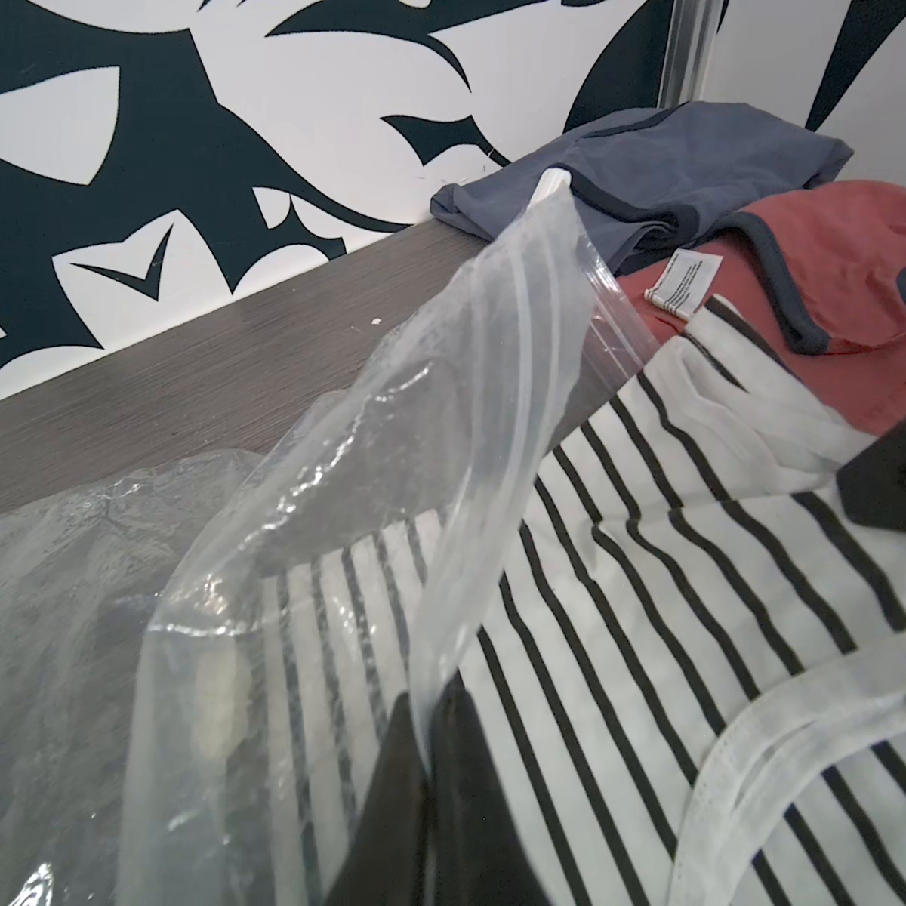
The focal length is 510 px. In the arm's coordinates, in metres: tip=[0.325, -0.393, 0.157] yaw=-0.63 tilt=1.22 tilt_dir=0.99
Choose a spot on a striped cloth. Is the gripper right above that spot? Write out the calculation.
Striped cloth: at (781, 712)
Where the gripper would land: (463, 835)
Gap right in the image ≈ 0.089 m
Gap up in the image ≈ 0.014 m
Image right, in the arm's axes = (cos(yaw), sin(yaw)) = (cos(-0.63), sin(-0.63)) = (0.808, -0.589)
Image up, in the arm's axes = (-sin(yaw), cos(yaw)) = (0.589, 0.808)
Move = gap right · image right + gap up · image up = 0.089 · (0.808, -0.589) + 0.014 · (0.589, 0.808) = (0.080, -0.041) m
Target = tip + move = (0.325, -0.393) + (0.080, -0.041) = (0.405, -0.434) m
Distance to move = √(0.080² + (-0.041)²) = 0.090 m
Lined up (within 0.02 m)? 0.090 ≥ 0.02, so no
